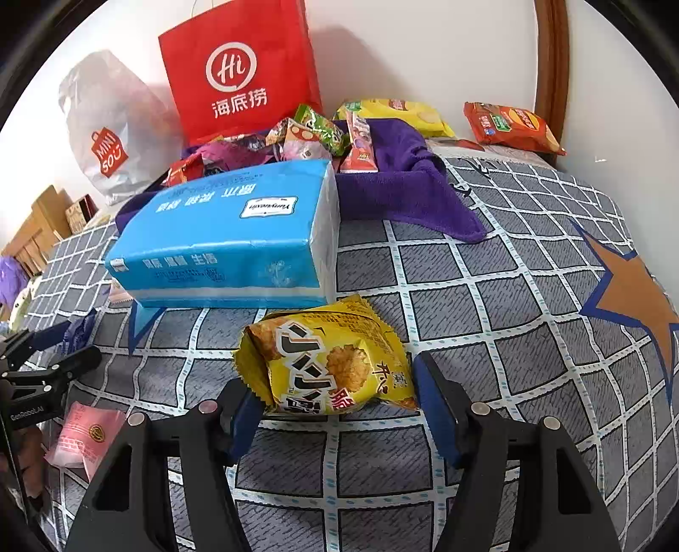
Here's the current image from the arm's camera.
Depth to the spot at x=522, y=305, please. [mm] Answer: I'd estimate 130 millimetres.
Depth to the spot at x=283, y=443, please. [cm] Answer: Roughly 9.7 centimetres from the viewpoint.
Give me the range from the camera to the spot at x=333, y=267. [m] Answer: The depth is 0.154 metres.
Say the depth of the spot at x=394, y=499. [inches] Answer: Somewhere near 3.0 inches.
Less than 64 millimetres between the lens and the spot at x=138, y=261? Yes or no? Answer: No.
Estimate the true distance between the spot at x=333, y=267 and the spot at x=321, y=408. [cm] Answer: Approximately 8.6 centimetres.
